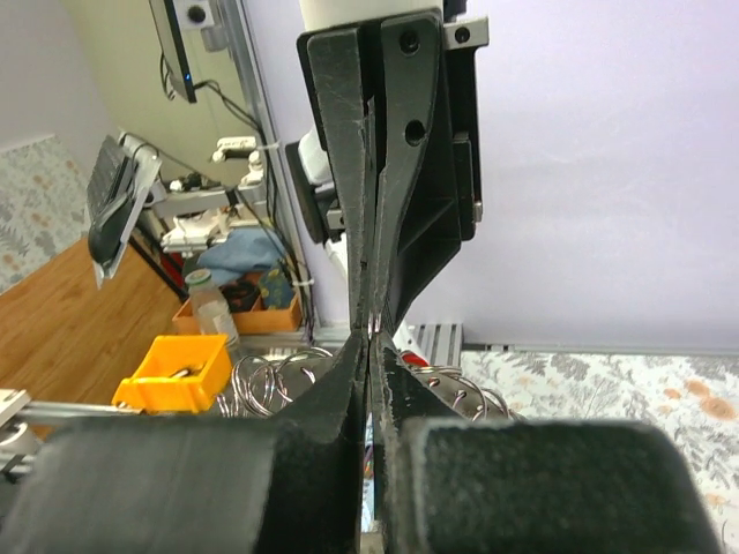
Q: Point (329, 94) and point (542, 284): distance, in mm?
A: Just about 686 mm.
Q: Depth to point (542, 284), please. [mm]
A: Point (542, 284) sits about 785 mm away.
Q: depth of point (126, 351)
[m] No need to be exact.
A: About 2.08 m from the camera.
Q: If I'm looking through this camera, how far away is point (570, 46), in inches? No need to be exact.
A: Close to 24 in.
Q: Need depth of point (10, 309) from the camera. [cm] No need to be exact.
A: The camera is 172 cm from point (10, 309).
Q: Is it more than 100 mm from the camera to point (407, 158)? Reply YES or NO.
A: YES
